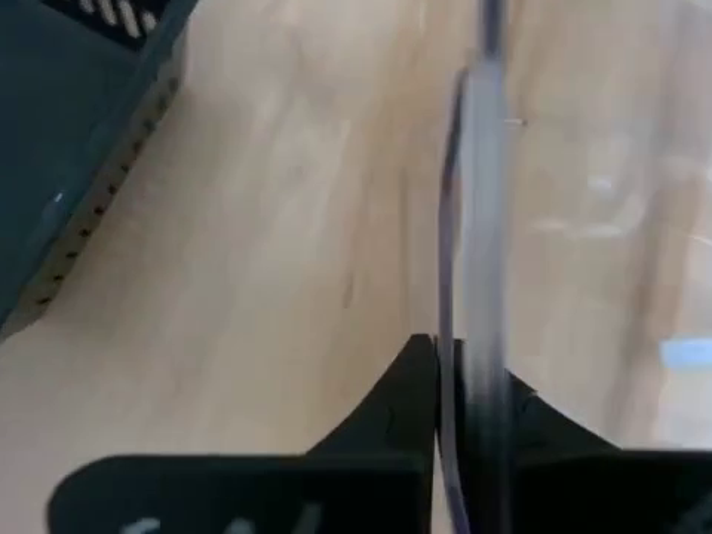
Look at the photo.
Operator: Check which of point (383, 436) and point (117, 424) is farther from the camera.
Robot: Point (117, 424), it's more distant.
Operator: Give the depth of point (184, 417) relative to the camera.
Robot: It's 6.0 in away.
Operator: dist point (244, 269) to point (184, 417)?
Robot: The distance is about 1.9 in.
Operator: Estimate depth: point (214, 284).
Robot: Point (214, 284) sits about 6.2 in away.
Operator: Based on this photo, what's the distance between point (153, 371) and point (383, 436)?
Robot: Around 4.4 in.
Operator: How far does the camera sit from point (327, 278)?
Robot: That's 6.4 in.
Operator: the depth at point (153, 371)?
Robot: Point (153, 371) sits about 6.0 in away.
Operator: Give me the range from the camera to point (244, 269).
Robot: It's about 6.2 in away.
